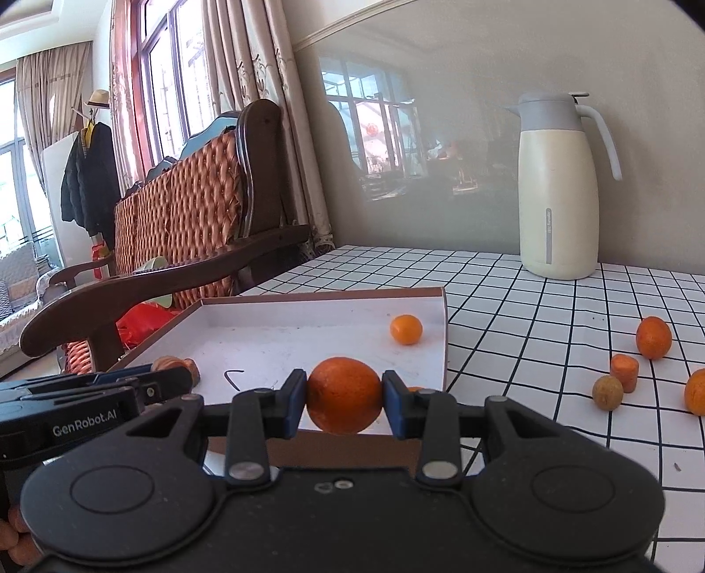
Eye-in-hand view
Camera-to-surface at <549, 173> range? about 36.2 centimetres
Distance of the surface at <467, 317> from the lens? about 36.8 centimetres
Camera-to-surface at <134, 239> range? about 139.0 centimetres
For this image, determine the depth of the surface at <178, 256>. about 95.2 centimetres
How far off is the surface at <568, 181> from whoever took this picture? about 35.0 centimetres
Can you tell how far the surface at <551, 306> is from the camera? about 34.6 centimetres
In this picture, how far from the camera is the surface at <218, 164>? about 74.7 centimetres
